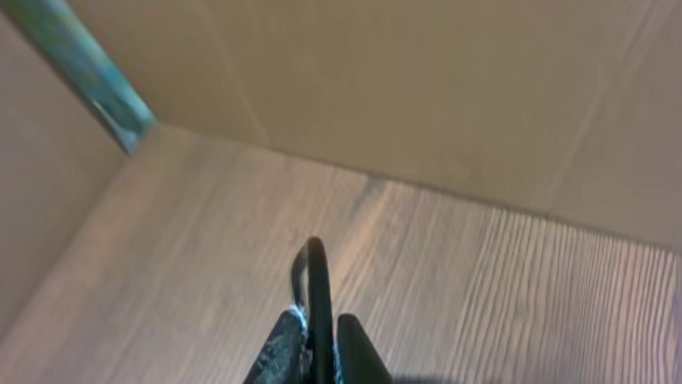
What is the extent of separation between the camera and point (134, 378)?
58.2 cm

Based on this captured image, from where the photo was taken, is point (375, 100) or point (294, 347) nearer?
point (294, 347)

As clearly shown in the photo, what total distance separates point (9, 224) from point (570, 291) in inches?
26.58

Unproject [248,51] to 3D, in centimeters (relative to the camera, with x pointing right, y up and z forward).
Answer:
(-10.1, 15.3, 51.2)

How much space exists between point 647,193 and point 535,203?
0.393 ft

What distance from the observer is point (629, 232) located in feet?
1.827

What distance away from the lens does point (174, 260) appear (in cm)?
64.9

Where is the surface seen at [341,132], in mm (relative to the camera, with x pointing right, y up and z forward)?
(1, 74, 594)

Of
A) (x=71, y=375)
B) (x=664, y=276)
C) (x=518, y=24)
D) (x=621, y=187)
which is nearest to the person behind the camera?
(x=518, y=24)

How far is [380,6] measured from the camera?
390mm

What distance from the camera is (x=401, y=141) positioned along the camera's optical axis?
1.847 feet

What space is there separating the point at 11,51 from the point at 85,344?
14.48 inches

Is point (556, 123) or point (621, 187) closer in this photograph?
point (556, 123)

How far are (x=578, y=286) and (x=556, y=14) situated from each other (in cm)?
33.9

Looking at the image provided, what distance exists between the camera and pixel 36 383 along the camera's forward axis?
1.961 feet

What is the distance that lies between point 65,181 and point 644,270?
73.7cm

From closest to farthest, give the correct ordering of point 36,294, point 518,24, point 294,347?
point 294,347 → point 518,24 → point 36,294

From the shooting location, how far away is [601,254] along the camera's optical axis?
568 millimetres

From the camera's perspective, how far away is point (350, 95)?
1.695 ft

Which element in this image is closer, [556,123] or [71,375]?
[556,123]

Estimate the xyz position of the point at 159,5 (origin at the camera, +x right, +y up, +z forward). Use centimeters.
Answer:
(-19.4, 19.9, 49.6)

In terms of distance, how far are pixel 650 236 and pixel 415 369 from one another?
0.302m

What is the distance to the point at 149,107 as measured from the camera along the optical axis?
741 mm
